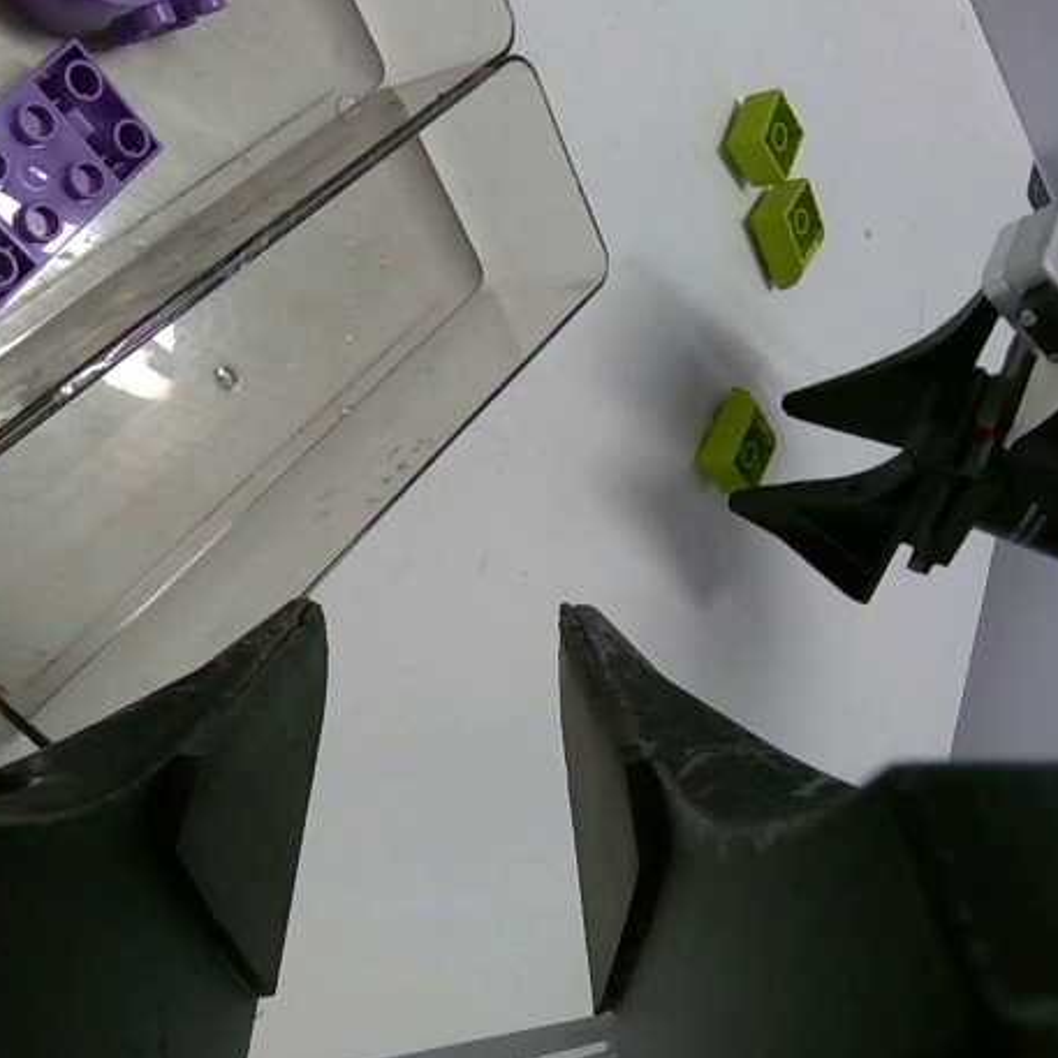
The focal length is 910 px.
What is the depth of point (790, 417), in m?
0.532
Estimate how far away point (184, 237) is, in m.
0.252
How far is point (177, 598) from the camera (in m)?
0.274
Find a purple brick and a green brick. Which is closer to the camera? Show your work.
Purple brick: pixel (61, 142), depth ≈ 21.8 cm
Green brick: pixel (735, 454), depth ≈ 45.2 cm
Compare the depths: 21.8 < 45.2
Closer to the camera: purple brick
